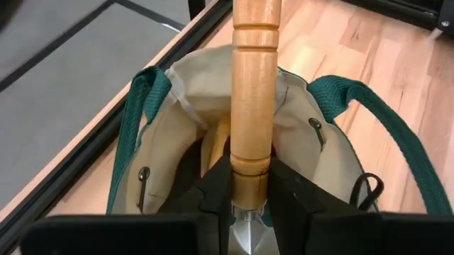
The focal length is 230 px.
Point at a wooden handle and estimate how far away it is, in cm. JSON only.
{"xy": [256, 13], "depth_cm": 7.7}
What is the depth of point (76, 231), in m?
0.04
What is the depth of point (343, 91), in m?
0.13
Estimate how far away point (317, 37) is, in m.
0.36
